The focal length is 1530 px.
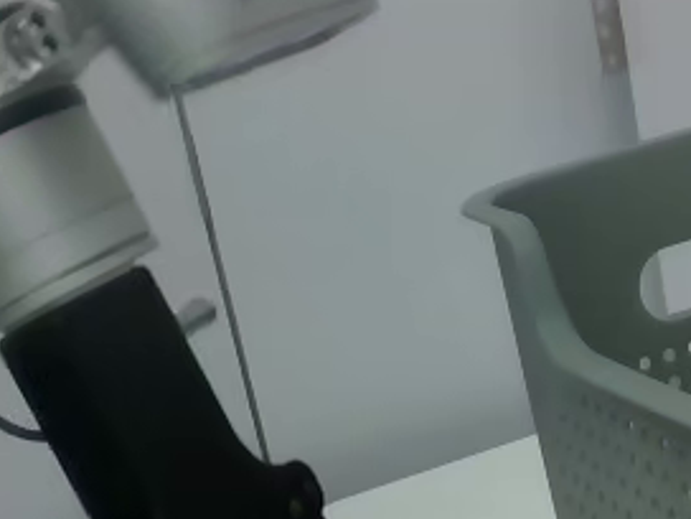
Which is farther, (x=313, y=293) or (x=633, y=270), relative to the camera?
(x=313, y=293)

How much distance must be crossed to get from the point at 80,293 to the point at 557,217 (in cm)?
18.6

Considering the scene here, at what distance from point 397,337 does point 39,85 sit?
0.491m

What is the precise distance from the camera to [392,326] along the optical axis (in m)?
0.897

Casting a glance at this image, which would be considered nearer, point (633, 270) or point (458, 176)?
point (633, 270)

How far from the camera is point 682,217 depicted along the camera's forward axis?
1.831ft

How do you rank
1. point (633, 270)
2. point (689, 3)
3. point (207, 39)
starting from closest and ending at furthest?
1. point (207, 39)
2. point (633, 270)
3. point (689, 3)

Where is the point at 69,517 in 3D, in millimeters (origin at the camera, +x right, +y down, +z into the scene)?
(-156, 146, 856)

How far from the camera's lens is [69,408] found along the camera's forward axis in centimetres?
42.8

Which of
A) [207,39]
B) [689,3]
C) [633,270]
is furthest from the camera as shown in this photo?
[689,3]

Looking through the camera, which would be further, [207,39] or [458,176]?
[458,176]

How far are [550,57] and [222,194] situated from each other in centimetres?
20.1

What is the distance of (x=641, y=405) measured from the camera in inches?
15.64

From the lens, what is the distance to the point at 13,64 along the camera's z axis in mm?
426

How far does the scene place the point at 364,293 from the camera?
88.9cm

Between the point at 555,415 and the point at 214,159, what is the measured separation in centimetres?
40.9

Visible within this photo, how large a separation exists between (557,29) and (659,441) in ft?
1.675

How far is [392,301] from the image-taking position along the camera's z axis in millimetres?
894

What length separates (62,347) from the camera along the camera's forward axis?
0.426 meters

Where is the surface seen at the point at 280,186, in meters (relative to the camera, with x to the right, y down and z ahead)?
(-0.036, -0.041, 0.868)

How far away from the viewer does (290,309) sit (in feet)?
2.890

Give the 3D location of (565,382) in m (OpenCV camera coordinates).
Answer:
(0.065, 0.037, 0.460)
